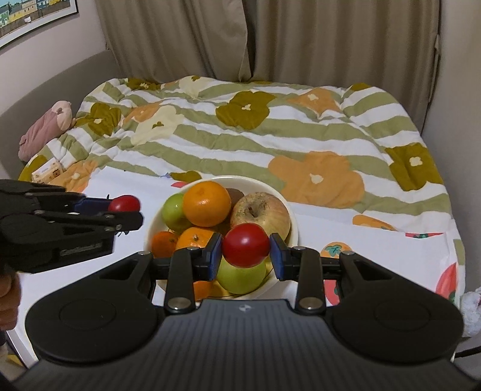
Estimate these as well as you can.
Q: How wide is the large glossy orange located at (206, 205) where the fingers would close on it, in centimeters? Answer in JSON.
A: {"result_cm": 5.8}
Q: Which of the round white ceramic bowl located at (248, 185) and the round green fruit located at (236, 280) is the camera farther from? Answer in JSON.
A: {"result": "round white ceramic bowl"}
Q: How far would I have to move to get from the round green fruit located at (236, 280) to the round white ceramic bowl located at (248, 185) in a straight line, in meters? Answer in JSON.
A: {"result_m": 0.156}
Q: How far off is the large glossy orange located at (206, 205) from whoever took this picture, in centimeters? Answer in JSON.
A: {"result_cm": 24.8}
